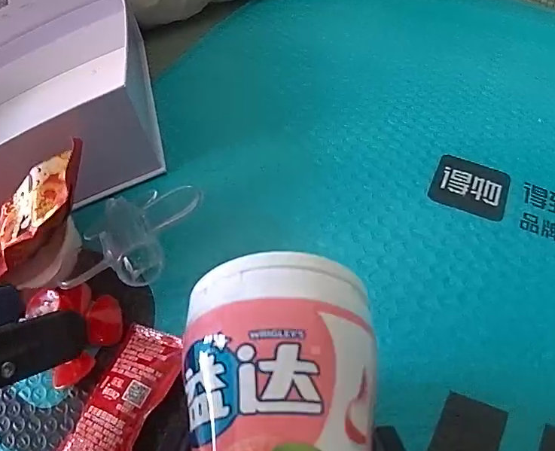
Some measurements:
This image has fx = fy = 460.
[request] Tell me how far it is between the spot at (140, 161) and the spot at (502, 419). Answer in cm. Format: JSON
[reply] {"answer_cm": 21.4}
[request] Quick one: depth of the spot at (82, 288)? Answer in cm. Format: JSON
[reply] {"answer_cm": 19.0}
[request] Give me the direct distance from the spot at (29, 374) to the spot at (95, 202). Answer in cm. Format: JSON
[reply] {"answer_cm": 13.6}
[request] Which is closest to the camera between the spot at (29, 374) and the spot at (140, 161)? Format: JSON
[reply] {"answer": "spot at (29, 374)"}
